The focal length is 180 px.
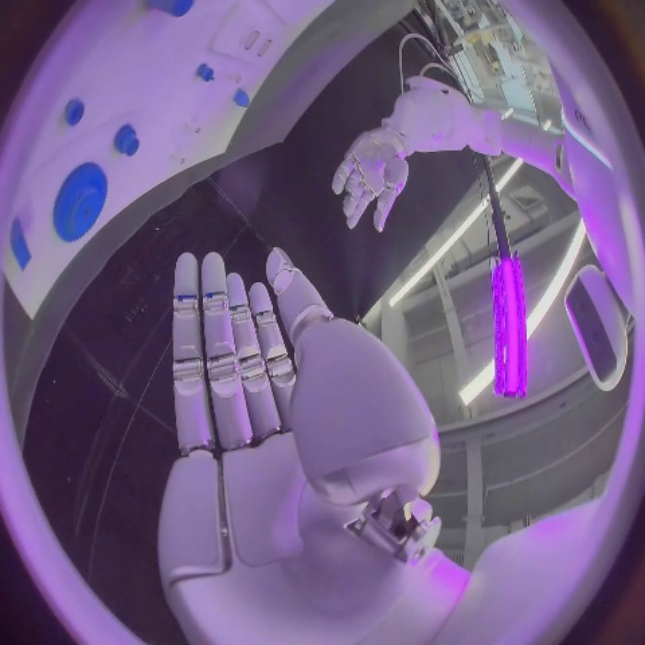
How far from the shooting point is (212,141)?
231 mm

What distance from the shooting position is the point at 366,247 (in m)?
1.112

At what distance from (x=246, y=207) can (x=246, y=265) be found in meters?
0.244

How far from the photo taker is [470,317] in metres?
2.058

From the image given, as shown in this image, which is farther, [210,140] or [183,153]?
[210,140]

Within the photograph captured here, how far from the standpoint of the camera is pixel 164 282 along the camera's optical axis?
0.545m

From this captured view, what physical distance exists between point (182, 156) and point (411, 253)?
139.2cm

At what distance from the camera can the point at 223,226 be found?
28.47 inches

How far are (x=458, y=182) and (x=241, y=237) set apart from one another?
1.532m

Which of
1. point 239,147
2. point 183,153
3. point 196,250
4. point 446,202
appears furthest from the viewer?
point 446,202

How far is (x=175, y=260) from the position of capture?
57.0 cm

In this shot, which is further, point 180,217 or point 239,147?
point 180,217

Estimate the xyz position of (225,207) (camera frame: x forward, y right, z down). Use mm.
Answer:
(710, -421, -424)

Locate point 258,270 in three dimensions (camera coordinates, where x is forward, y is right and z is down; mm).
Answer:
(855, -285, -204)

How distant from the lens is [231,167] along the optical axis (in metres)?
0.680

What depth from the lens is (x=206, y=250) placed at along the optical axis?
2.202 feet

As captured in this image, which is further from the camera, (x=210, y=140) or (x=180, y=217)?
(x=180, y=217)

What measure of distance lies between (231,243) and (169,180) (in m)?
0.604

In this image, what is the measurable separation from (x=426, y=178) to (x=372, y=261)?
61.3cm

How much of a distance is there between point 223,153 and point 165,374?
633 millimetres

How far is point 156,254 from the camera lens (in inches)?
19.75

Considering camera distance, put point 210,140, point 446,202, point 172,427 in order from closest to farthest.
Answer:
point 210,140, point 172,427, point 446,202

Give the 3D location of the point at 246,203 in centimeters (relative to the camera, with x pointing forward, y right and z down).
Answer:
(79.6, -35.0, -47.7)
